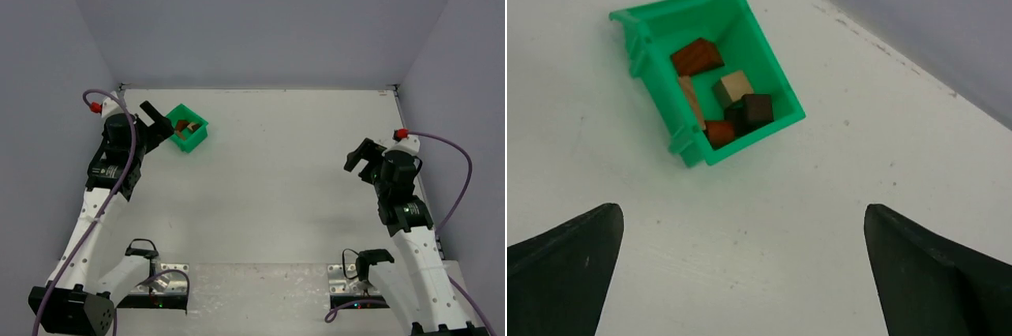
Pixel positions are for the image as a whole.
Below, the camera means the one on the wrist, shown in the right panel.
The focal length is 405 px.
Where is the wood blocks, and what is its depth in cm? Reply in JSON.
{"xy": [732, 87], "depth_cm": 44.5}
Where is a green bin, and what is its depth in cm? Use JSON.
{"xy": [678, 9], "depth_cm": 41.5}
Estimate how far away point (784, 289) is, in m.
0.45
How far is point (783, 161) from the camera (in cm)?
48.5
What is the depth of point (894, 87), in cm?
60.8
